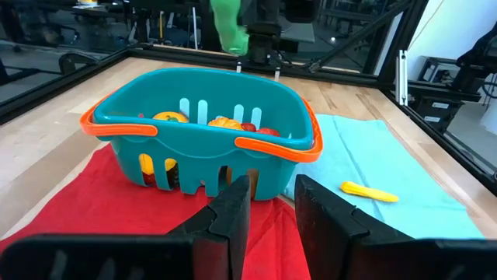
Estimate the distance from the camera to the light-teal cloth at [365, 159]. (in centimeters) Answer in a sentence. I'd estimate 39.4 cm.
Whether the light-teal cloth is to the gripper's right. Yes.
